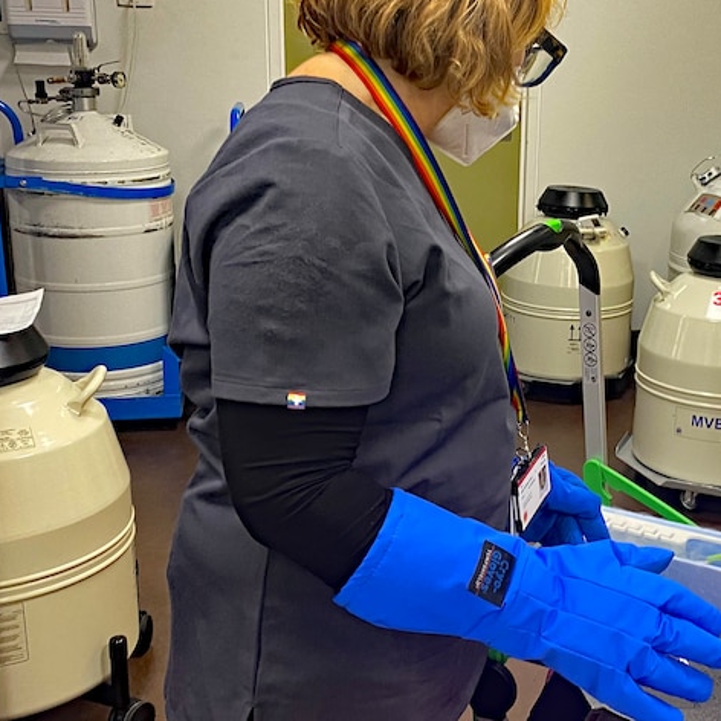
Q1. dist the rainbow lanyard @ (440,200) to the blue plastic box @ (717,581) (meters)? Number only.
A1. 0.65

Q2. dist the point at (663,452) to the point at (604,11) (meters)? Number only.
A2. 1.35

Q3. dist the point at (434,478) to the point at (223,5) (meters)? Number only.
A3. 2.52

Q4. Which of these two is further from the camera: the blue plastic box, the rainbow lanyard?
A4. blue plastic box

